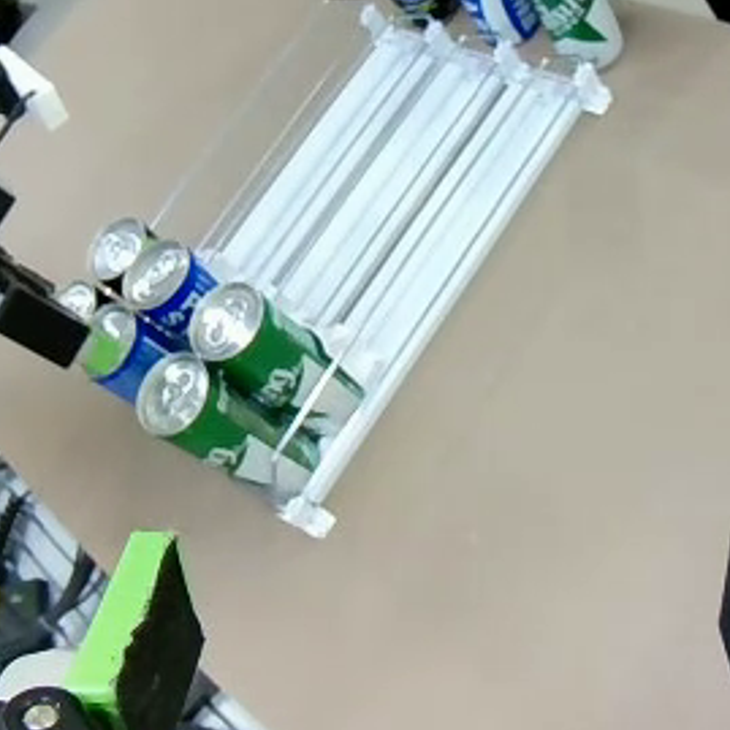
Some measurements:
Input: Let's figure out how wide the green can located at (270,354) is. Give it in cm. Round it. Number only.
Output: 5
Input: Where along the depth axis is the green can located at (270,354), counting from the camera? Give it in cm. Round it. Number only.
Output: 57
